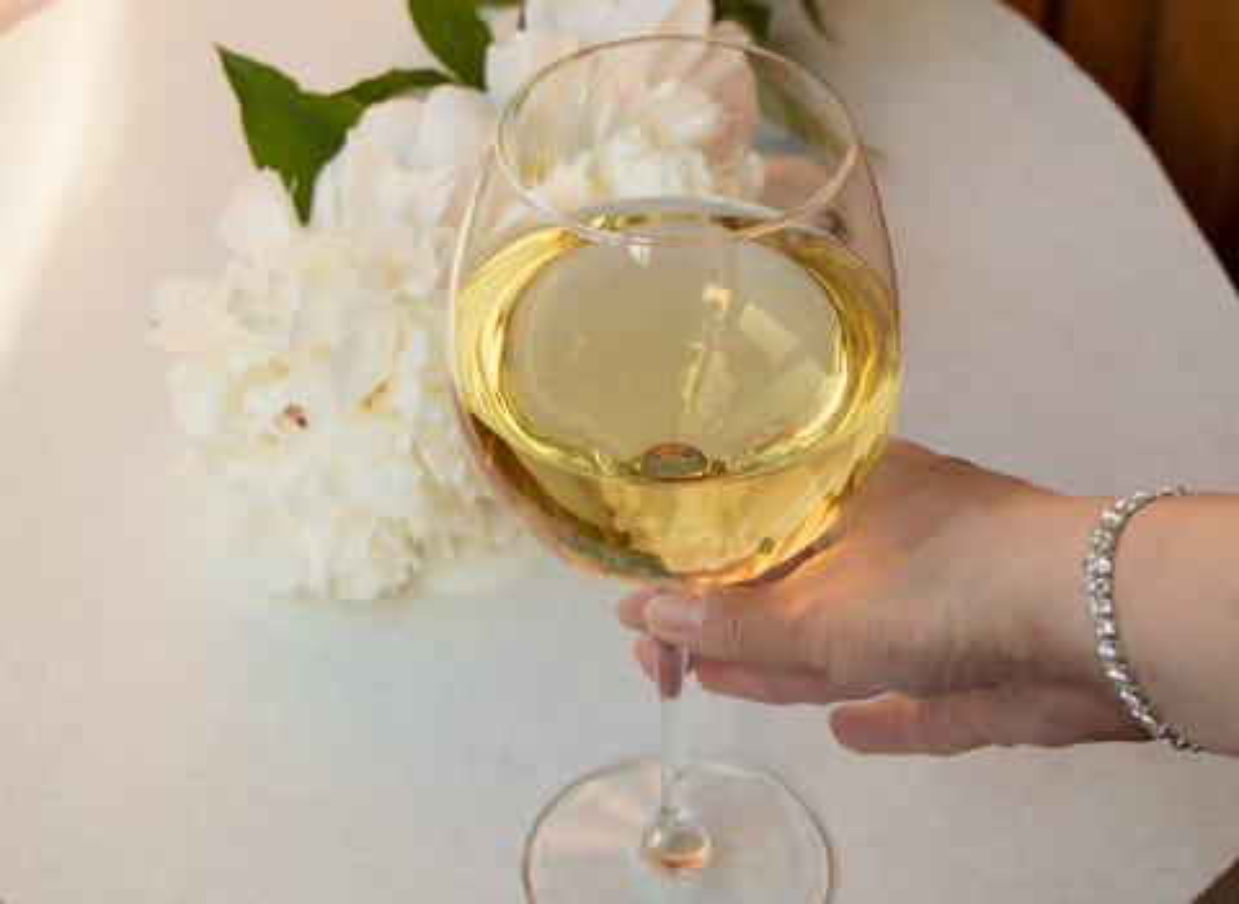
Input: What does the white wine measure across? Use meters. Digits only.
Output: 0.096
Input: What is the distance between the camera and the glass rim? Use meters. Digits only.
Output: 0.582
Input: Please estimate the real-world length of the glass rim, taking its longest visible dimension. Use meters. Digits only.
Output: 0.076
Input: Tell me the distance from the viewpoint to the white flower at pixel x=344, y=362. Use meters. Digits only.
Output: 0.728
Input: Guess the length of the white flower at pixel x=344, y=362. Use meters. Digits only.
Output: 0.126
